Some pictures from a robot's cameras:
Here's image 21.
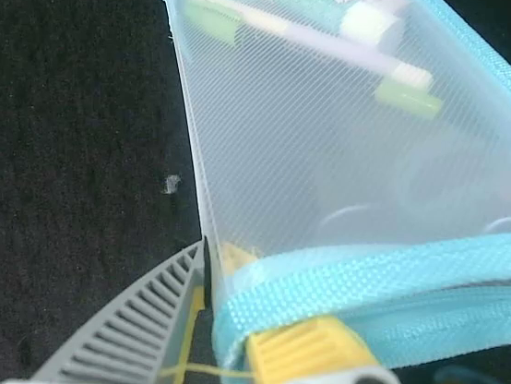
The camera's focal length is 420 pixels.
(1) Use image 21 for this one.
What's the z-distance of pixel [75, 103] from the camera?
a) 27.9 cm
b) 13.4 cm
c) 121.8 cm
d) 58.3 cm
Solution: a)
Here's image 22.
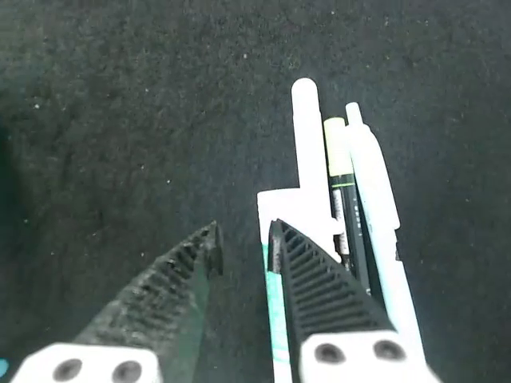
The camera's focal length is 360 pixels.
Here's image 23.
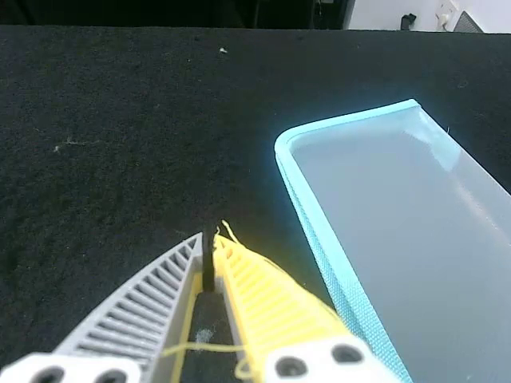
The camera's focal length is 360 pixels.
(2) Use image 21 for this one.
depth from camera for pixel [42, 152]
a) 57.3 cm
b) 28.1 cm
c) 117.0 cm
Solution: b)
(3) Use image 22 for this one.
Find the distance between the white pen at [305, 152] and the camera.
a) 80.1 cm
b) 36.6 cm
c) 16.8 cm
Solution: c)
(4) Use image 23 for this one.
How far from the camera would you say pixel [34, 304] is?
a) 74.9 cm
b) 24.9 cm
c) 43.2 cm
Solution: b)
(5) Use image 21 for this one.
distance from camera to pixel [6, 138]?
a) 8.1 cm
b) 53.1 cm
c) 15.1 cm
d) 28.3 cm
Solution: d)
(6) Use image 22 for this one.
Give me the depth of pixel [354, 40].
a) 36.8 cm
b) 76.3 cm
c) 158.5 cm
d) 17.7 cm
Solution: d)
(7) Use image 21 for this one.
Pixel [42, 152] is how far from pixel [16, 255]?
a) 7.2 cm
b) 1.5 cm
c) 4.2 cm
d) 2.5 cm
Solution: a)
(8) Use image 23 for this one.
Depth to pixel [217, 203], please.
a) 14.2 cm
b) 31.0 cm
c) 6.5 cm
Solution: b)
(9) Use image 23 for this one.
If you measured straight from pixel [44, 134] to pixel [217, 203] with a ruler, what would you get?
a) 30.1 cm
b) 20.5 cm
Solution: b)
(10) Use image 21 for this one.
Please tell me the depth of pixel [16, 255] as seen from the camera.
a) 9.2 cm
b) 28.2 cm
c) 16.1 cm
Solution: b)
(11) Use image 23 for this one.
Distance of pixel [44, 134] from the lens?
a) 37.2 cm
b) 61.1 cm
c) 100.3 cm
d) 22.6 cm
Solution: a)
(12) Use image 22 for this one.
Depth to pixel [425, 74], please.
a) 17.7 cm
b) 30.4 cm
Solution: a)
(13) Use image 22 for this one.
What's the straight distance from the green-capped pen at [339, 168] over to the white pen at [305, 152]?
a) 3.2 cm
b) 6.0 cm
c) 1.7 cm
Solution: c)
